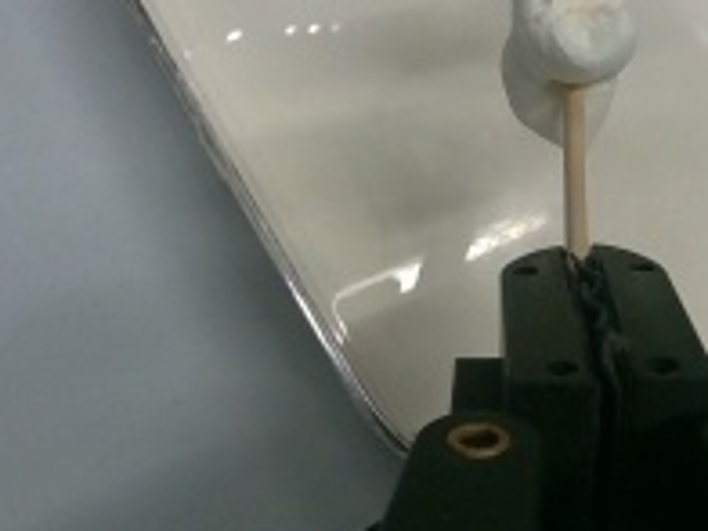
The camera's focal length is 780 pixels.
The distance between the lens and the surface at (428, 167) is 15.3 cm.
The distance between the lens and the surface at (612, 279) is 9.5 cm.
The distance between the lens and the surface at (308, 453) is 12.6 cm.
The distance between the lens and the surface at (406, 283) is 14.0 cm.
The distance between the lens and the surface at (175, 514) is 11.9 cm.
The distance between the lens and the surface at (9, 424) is 12.3 cm.
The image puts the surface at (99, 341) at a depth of 13.1 cm.
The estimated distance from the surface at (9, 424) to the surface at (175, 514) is 2.7 cm.
